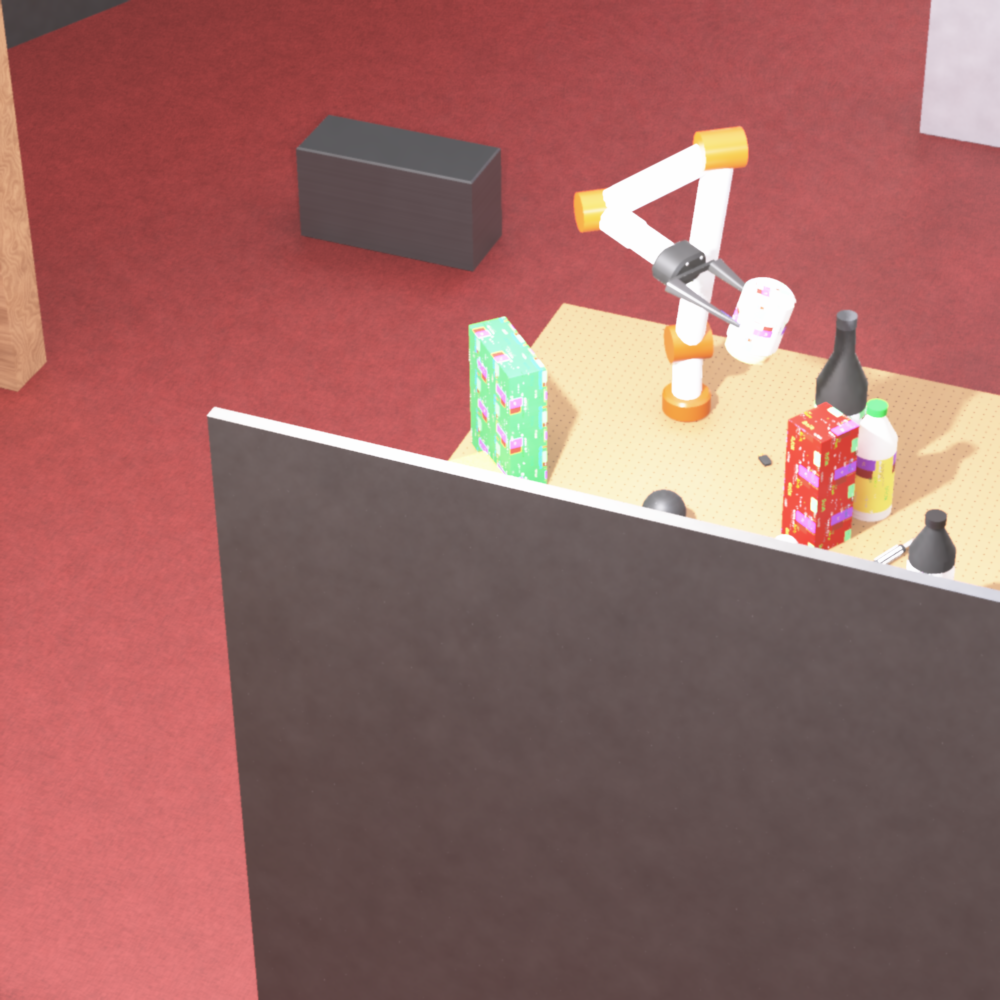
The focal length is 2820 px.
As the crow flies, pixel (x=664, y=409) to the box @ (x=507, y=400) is thirty-six centimetres.
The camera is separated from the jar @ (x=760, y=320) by three hundred ninety centimetres.
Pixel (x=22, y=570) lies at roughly five hundred thirty-nine centimetres from the camera.
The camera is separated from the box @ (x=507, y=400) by four hundred twelve centimetres.
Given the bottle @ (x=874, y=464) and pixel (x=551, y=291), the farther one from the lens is pixel (x=551, y=291).
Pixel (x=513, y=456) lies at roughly four hundred seventeen centimetres from the camera.
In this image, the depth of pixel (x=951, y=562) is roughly three hundred eighty-seven centimetres.
